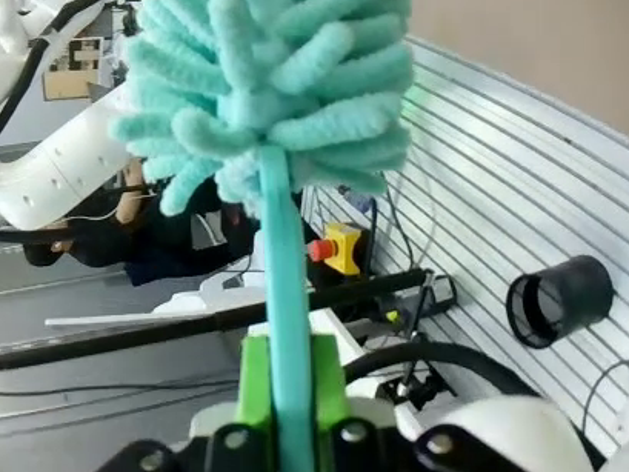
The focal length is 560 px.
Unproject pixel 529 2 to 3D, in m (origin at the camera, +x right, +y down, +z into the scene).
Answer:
(0.189, -0.198, 0.423)

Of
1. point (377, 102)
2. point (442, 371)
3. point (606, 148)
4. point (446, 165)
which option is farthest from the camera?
point (442, 371)

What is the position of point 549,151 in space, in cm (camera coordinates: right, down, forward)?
(27.8, -9.7, 60.7)

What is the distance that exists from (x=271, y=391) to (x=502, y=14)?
44.0 centimetres

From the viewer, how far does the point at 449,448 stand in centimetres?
11.3

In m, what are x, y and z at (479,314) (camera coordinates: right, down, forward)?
(0.236, 0.112, 0.764)

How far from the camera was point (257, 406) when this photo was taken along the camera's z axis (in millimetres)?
129

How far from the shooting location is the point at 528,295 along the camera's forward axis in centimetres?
56.7

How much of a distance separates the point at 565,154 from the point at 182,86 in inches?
21.71

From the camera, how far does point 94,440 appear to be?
275.7 cm

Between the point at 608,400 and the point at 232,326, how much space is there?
44.2 cm

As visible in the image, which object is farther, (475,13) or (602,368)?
(602,368)

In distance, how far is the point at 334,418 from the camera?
125mm

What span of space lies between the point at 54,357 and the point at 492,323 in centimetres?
56.2

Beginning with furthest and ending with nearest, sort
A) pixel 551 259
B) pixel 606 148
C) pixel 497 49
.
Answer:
pixel 551 259 > pixel 606 148 > pixel 497 49

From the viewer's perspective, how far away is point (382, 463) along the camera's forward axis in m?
0.111

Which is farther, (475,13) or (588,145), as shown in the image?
(588,145)

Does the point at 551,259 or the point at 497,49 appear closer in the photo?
the point at 497,49

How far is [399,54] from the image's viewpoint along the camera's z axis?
147mm

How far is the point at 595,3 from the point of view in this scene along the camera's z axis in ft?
1.198

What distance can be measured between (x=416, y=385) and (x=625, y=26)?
2.015ft

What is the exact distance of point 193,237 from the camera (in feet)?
9.901

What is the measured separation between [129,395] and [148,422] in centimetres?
28.6
